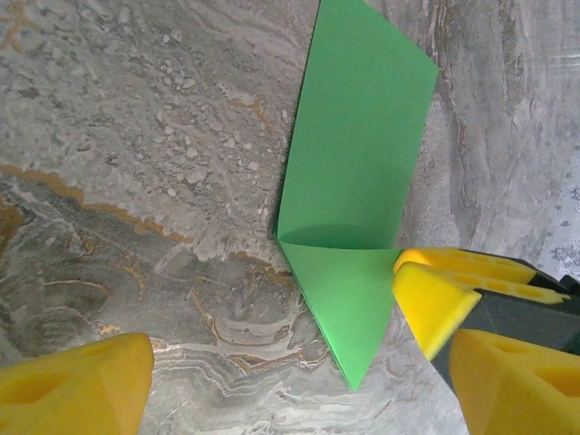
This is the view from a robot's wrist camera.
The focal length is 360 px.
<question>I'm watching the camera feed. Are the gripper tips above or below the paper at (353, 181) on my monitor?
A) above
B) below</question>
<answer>B) below</answer>
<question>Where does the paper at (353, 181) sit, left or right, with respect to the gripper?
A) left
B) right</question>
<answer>B) right</answer>
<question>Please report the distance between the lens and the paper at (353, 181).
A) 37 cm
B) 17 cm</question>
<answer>B) 17 cm</answer>
